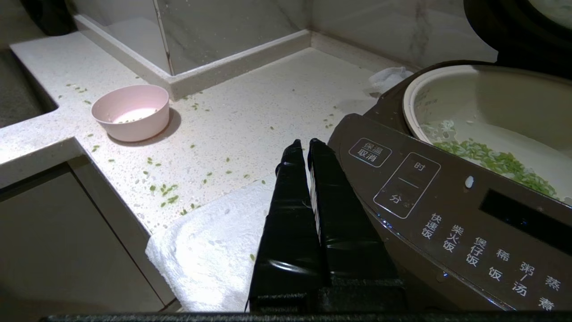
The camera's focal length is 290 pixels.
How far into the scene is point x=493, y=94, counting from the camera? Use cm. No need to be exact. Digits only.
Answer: 32
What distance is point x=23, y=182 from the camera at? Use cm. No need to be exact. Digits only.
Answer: 46
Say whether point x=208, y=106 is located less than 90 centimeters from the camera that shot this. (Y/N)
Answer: Y
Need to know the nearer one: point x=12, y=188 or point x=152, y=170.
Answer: point x=152, y=170
